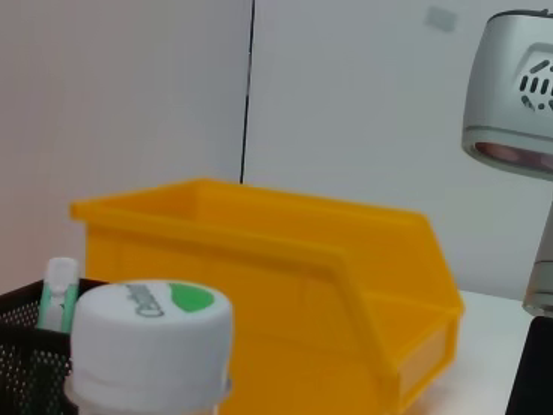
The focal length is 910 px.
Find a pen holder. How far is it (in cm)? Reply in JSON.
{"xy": [12, 411], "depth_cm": 37.5}
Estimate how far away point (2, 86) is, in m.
0.629
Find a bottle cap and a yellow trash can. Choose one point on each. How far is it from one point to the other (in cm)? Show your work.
Bottle cap: pixel (149, 339), depth ≈ 17.6 cm
Yellow trash can: pixel (348, 306), depth ≈ 50.0 cm
Offset across the image ≈ 5.0 cm
Depth offset = 50.0 - 17.6 = 32.4 cm
Distance = √(offset across the image² + depth offset²) = √(5.0² + 32.4²) = 32.8 cm
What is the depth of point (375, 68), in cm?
92.7
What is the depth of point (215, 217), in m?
0.672
